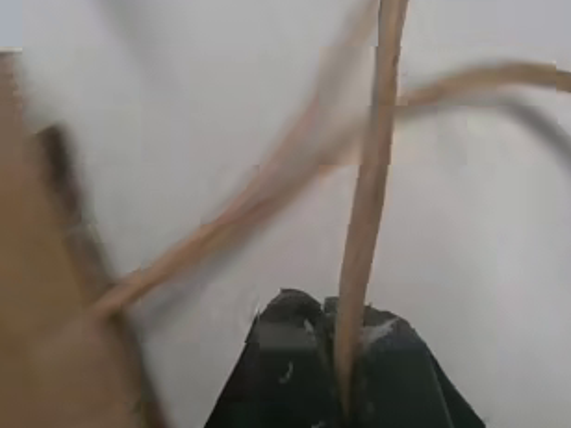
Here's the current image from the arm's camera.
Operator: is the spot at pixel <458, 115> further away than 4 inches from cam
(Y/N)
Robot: Y
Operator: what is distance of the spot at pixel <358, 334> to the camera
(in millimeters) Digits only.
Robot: 80
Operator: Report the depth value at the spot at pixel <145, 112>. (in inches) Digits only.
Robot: 6.2
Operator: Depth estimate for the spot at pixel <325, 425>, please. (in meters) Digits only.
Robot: 0.067
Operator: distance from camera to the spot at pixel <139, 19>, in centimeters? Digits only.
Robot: 17.1
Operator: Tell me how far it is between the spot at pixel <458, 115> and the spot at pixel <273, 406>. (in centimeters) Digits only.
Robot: 8.1
